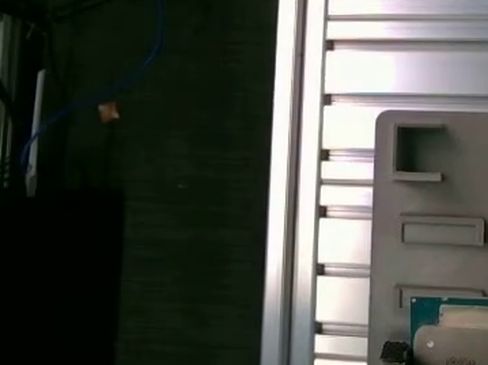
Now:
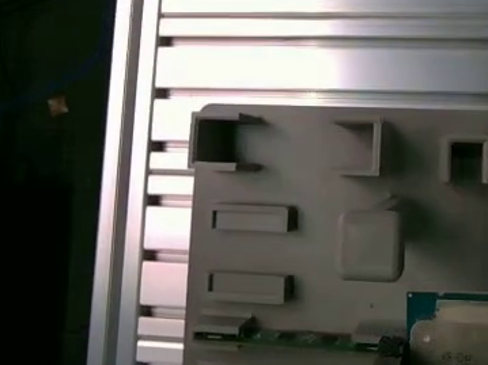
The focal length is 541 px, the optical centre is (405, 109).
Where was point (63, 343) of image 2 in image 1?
[116, 352]
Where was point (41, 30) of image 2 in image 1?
[92, 35]
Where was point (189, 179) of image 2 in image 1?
[366, 190]
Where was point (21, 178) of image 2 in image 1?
[73, 185]
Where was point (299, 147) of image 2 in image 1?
[485, 156]
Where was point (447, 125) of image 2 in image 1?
out of view
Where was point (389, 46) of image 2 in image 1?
out of view
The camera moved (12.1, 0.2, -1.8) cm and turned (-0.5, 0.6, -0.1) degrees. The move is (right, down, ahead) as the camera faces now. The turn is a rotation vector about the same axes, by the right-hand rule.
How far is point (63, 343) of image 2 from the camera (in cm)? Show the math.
Match in image 1: (116, 352)
Lens distortion: too large to triangulate
Depth by eye ≈ 126.9 cm
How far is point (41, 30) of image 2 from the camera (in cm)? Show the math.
Match in image 1: (92, 35)
Lens distortion: too large to triangulate
Depth by eye ≈ 133.3 cm
